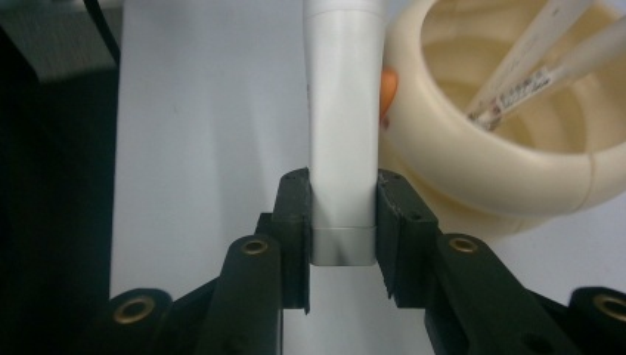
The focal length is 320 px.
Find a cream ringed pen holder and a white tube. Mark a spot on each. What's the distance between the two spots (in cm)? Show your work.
Cream ringed pen holder: pixel (501, 179), depth ≈ 9.3 cm
White tube: pixel (344, 22), depth ≈ 8.2 cm
Gap across the image ≈ 6.2 cm
Depth gap = 9.3 - 8.2 = 1.1 cm
Total distance = √(gap across the image² + depth gap²) = √(6.2² + 1.1²) = 6.3 cm
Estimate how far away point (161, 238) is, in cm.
18.3
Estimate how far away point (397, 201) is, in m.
0.084
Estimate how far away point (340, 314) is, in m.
0.166
